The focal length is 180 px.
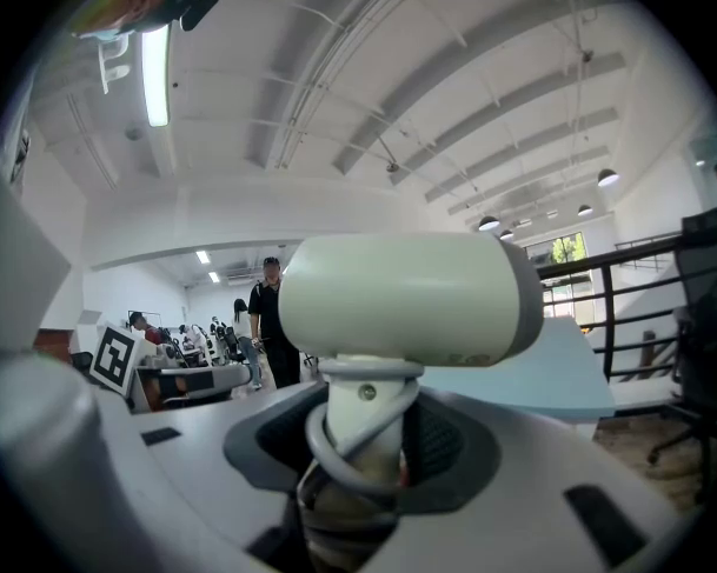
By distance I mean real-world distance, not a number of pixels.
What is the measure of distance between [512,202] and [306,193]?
20.368 ft

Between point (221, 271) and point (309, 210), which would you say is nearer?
point (309, 210)

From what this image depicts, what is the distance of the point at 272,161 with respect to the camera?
2.260m

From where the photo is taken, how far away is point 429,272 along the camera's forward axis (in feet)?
0.217

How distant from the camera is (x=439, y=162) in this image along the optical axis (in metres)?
3.438

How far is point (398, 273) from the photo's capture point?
0.223ft

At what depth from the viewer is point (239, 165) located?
213.4 centimetres

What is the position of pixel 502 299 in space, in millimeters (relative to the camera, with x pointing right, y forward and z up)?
(57, 59, -5)

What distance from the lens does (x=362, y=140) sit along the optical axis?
8.362 ft

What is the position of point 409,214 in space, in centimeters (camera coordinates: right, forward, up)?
(130.0, 436.5, 187.3)

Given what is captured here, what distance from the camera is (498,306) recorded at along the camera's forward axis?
0.059 metres

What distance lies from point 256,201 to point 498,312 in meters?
2.938

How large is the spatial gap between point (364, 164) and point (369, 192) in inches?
23.55

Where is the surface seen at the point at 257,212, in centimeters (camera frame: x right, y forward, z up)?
(-142.1, 224.1, 105.1)

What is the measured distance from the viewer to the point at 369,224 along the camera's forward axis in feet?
11.249

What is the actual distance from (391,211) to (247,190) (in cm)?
295.9

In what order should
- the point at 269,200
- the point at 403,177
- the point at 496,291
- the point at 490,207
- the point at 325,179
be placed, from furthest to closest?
1. the point at 490,207
2. the point at 403,177
3. the point at 325,179
4. the point at 269,200
5. the point at 496,291

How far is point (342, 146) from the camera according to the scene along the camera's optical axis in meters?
2.655

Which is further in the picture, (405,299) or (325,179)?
(325,179)

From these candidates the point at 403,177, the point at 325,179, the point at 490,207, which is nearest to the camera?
the point at 325,179

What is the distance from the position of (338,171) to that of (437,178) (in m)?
2.638

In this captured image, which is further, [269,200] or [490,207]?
[490,207]

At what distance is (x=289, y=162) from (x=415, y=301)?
323.7cm
